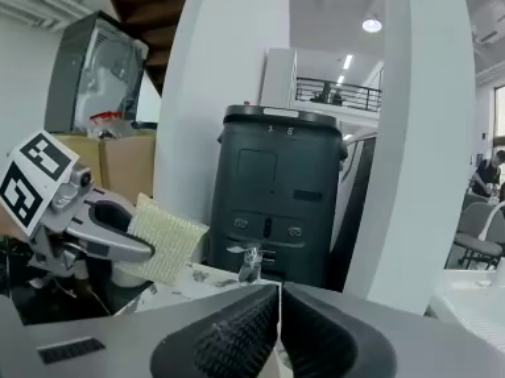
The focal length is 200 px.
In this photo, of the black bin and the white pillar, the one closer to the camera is the white pillar.
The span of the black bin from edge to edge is 53.3 centimeters.
